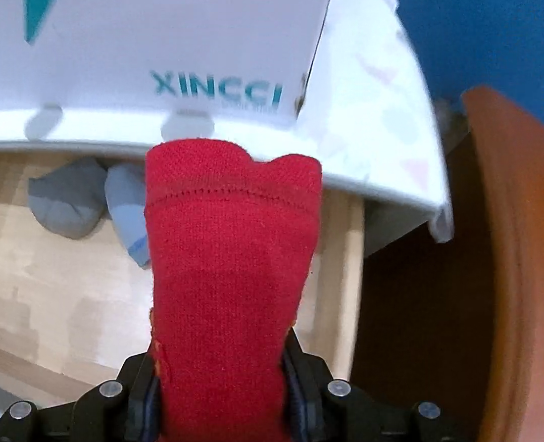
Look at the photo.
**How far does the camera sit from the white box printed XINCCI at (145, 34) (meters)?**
~0.121 m

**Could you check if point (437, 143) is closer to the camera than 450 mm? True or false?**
true

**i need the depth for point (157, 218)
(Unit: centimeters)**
~8.8 cm

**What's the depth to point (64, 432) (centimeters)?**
~5.1 cm

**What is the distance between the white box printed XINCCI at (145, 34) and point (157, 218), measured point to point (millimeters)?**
~99 mm

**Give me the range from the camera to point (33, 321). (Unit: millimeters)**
~234 mm

